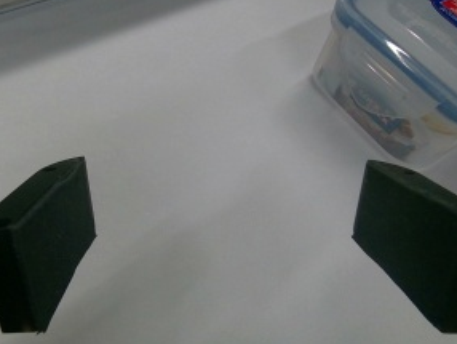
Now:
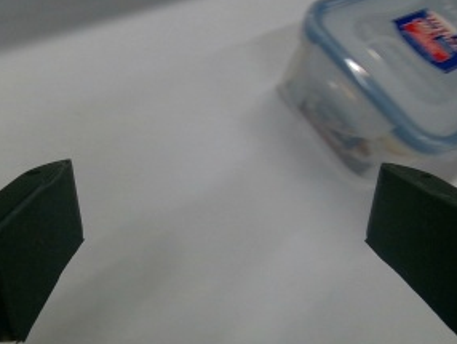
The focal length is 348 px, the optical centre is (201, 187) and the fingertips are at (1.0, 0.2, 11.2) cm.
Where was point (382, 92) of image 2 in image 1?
[424, 70]
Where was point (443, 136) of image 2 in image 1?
out of view
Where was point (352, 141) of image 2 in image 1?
[393, 124]
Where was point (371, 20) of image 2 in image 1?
out of view
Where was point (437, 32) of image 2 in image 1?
out of view
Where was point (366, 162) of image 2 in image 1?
[410, 144]
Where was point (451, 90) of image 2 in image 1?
out of view
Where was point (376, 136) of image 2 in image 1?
[419, 116]
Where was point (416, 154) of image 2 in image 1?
out of view
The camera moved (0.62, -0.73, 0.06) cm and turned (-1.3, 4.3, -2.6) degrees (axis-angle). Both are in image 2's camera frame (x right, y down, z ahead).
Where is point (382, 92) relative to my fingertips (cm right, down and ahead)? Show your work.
In image 1: (424, 70)
Lens distortion: small
Corrected for the turn = (424, 70) rotated by (1.3, -4.3, 2.6) degrees = (395, 76)
Shift in y = 76 − 92 = -16 px
Pixels from centre = 76 − 187 = -111 px
Depth = (focal length × move down − pixels from centre × move ahead) ÷ shift = (348 × (-0.73) − (-111) × 0.06) ÷ (-16) = (-254.04 − (-6.66)) ÷ (-16) = -247.38 ÷ (-16) = 15.5 cm
Right of the camera = (x − centre x) × depth ÷ focal length = (382 − 201) × 15.5 ÷ 348 = 8.1 cm
Down from the camera = (y − centre y) × depth ÷ focal length = (92 − 187) × 15.5 ÷ 348 = -4.2 cm
From the fingertips = (right, down, depth) − fingertips = (8.1, -4.2, 15.5) − (1.0, 0.2, 11.2) = (7.1, -4.4, 4.3) cm
Between the fingers? no
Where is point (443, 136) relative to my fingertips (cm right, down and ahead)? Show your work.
In image 1: out of view, so can't triangulate
Depth by eye ≈ 14.2 cm
Right of the camera = (x − centre x) × depth ÷ focal length = (443 − 201) × 14.2 ÷ 348 = 9.9 cm
Down from the camera = (y − centre y) × depth ÷ focal length = (136 − 187) × 14.2 ÷ 348 = -2.1 cm
From the fingertips = (right, down, depth) − fingertips = (9.9, -2.1, 14.2) − (1.0, 0.2, 11.2) = (8.9, -2.3, 3.0) cm
Between the fingers? no
